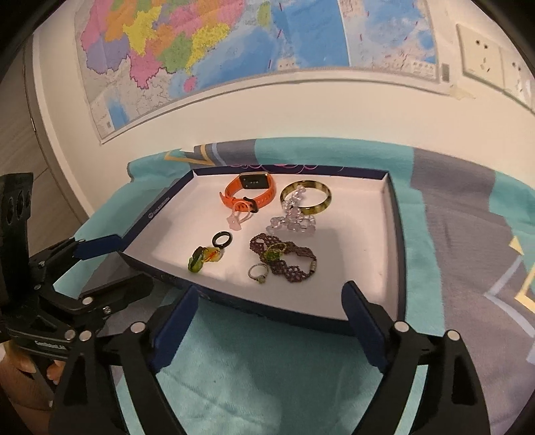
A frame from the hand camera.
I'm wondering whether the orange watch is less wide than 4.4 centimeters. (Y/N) N
